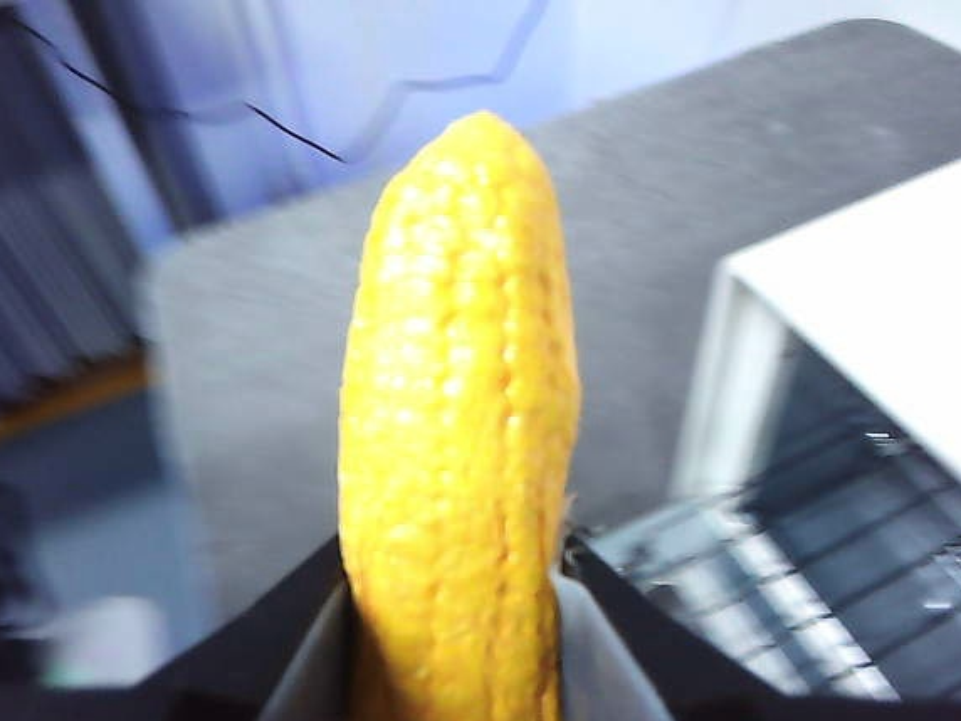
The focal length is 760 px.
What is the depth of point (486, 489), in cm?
9.6
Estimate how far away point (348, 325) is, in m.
0.58
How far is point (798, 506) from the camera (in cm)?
38.9
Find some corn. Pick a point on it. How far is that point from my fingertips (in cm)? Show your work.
Where the fingertips would meet: at (456, 547), depth ≈ 13.4 cm
Corn: at (461, 373), depth ≈ 9.6 cm
Ahead = object depth - fingertip depth = 9.6 - 13.4 = -3.8 cm
Right of the fingertips ≈ 0.1 cm
Down from the fingertips ≈ -2.9 cm
Distance = √(ahead² + right² + down²) = √((-3.8)² + 0.1² + (-2.9)²) = 4.8 cm
